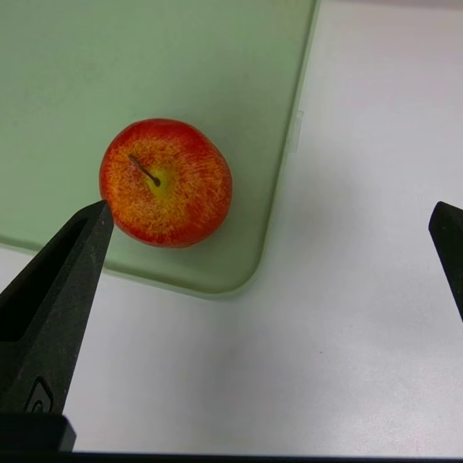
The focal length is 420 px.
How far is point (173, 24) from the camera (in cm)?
31.8
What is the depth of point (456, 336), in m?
0.257
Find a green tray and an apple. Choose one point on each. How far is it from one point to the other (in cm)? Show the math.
Green tray: at (6, 84), depth ~ 34.1 cm
Apple: at (166, 181), depth ~ 23.6 cm
Difference across the image ~ 17.6 cm
Depth difference = 34.1 - 23.6 = 10.5 cm
Total distance = sqrt(difference across the image**2 + depth difference**2) = sqrt(17.6**2 + 10.5**2) = 20.5 cm
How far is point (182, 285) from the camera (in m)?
0.293
